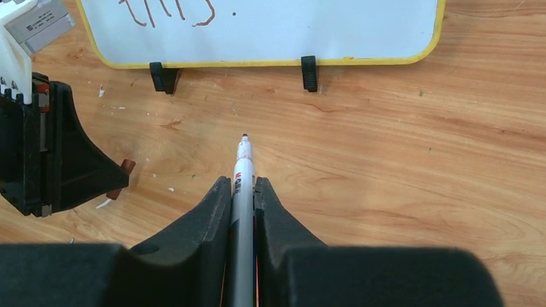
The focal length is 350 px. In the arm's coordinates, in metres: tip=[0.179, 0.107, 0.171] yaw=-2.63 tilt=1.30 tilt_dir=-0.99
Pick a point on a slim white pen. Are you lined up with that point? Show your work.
Slim white pen: pixel (241, 247)
Where the gripper would land, going straight down: (300, 239)
Gap right in the picture ≈ 0.011 m, after correcting for the viewing angle (in raw pixels, the point is left of the landing spot)
Gap up in the picture ≈ -0.030 m
Picture right, in the arm's axes = (cos(yaw), sin(yaw)) = (cos(-2.63), sin(-2.63)) = (-0.872, -0.490)
Picture up, in the arm's axes = (-sin(yaw), cos(yaw)) = (0.490, -0.872)
Move = gap right × picture right + gap up × picture up = 0.011 × (-0.872, -0.490) + (-0.030) × (0.490, -0.872) = (-0.024, 0.021) m
New position = tip + move = (0.179, 0.107) + (-0.024, 0.021) = (0.155, 0.128) m
Distance to move = √((-0.024)² + 0.021²) = 0.032 m
Lined up (within 0.02 m)? 0.032 ≥ 0.02, so no
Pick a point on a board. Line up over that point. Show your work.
Board: pixel (182, 8)
Where the gripper would land, going straight down: (300, 239)
Gap right in the picture ≈ -0.090 m
Gap up in the picture ≈ 0.204 m
Picture right, in the arm's axes = (cos(yaw), sin(yaw)) = (cos(-2.63), sin(-2.63)) = (-0.872, -0.490)
Picture up, in the arm's axes = (-sin(yaw), cos(yaw)) = (0.490, -0.872)
Move = gap right × picture right + gap up × picture up = -0.090 × (-0.872, -0.490) + 0.204 × (0.490, -0.872) = (0.178, -0.134) m
New position = tip + move = (0.179, 0.107) + (0.178, -0.134) = (0.357, -0.027) m
Distance to move = √(0.178² + (-0.134)²) = 0.223 m
Lined up before moving (within 0.02 m)? 0.223 ≥ 0.02, so no
